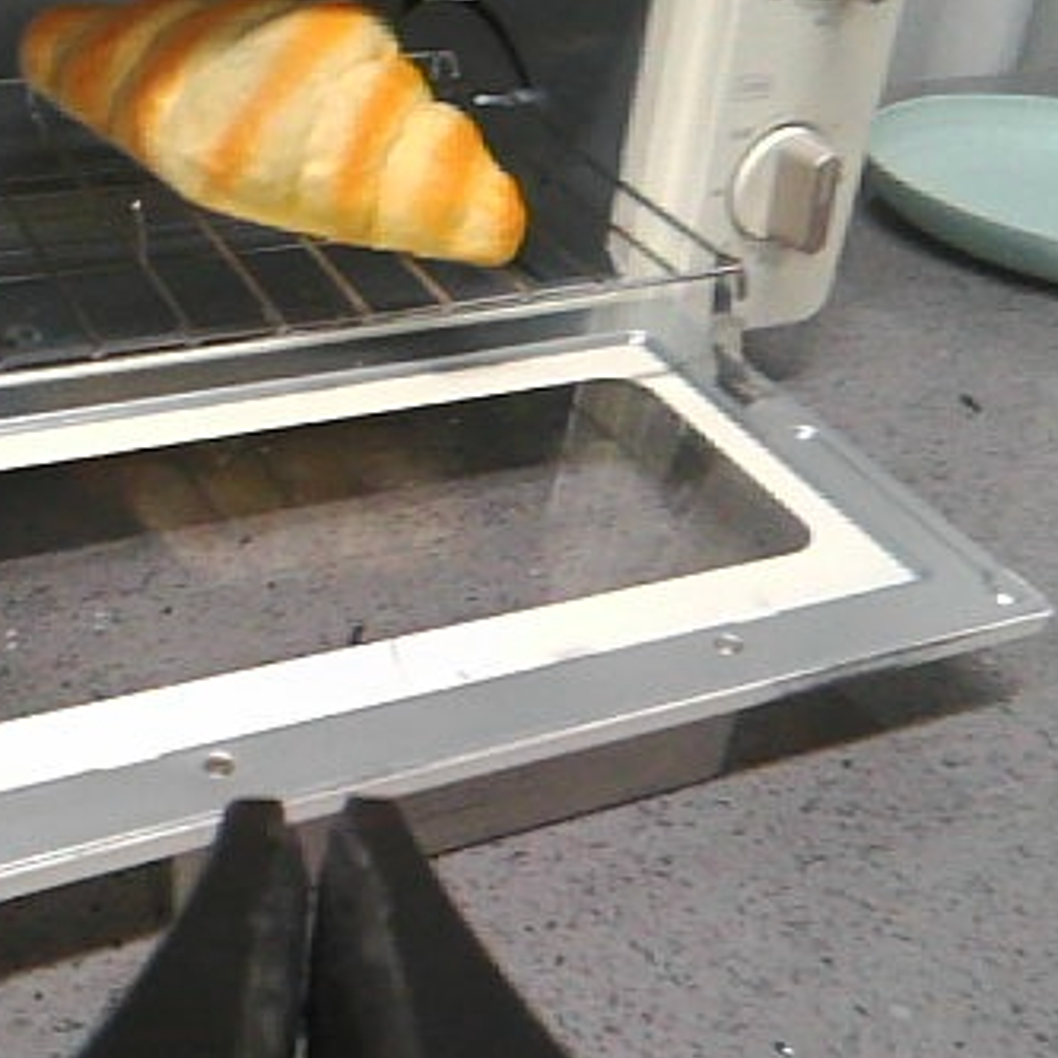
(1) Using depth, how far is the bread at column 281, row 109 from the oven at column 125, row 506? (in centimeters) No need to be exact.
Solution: About 12 cm, straight-line.
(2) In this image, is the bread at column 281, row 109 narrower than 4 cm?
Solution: Nope
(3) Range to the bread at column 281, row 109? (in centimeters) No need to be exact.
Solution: It's roughly 39 cm from the lens.
